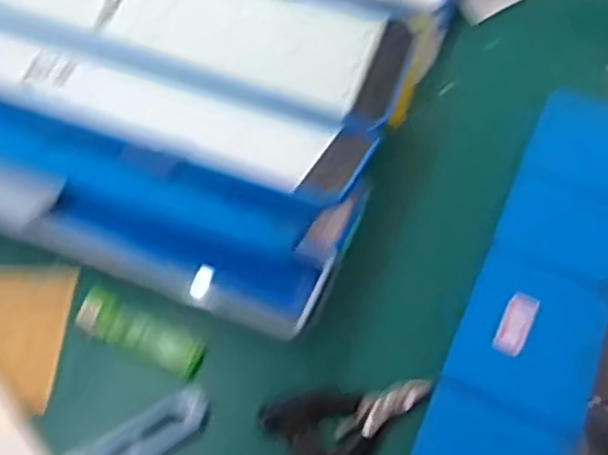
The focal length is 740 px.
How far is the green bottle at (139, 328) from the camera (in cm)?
43.3
